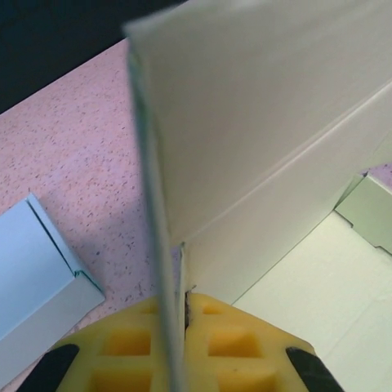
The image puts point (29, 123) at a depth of forty-one centimetres.
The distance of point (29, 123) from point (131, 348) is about forty-one centimetres.
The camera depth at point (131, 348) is seven centimetres.
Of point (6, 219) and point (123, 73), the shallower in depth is point (6, 219).
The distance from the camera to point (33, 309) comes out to twenty centimetres.
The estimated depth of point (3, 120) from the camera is forty-two centimetres.
